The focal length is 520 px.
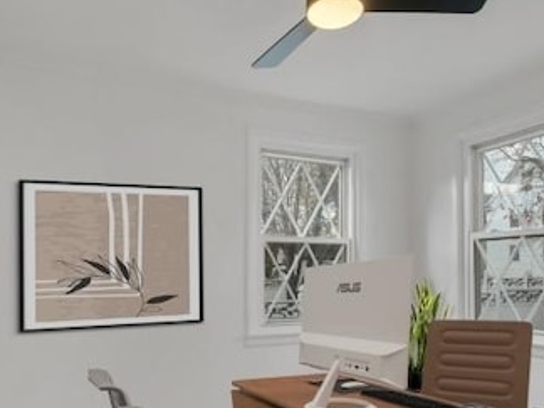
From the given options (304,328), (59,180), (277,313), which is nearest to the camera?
(304,328)

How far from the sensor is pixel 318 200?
3983 mm

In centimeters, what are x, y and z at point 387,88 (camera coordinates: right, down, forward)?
(76, -76, 359)

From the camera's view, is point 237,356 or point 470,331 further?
point 237,356

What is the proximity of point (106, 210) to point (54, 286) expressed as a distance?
528 millimetres

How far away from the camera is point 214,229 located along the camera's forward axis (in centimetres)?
340

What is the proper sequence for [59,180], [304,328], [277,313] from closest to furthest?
[304,328] < [59,180] < [277,313]

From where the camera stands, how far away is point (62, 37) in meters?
2.78

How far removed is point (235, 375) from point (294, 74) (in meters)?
1.96

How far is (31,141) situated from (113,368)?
4.56ft

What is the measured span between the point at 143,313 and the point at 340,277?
1558 millimetres

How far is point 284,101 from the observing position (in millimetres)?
3745

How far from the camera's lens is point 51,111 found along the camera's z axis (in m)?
3.03

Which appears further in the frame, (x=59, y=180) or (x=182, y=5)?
(x=59, y=180)

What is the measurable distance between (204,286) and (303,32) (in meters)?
1.77

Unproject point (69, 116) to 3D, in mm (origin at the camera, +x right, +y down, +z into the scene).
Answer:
(-1184, -499, 3078)

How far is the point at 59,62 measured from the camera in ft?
10.0

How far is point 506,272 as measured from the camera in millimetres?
3459

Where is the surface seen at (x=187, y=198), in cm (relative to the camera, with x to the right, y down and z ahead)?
(-54, -2, 331)

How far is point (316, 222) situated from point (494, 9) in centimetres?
186

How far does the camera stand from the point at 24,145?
2.94m

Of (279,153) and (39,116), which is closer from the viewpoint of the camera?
(39,116)

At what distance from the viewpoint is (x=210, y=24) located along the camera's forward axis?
2.67 meters
